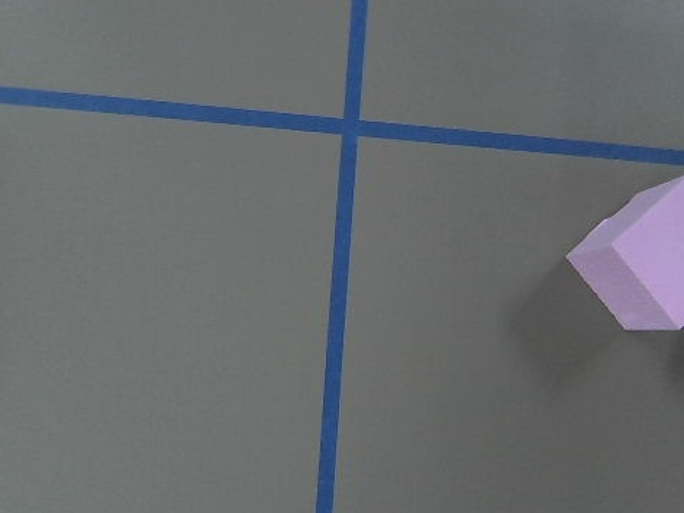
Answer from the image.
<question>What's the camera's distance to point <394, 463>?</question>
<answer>40.3 cm.</answer>
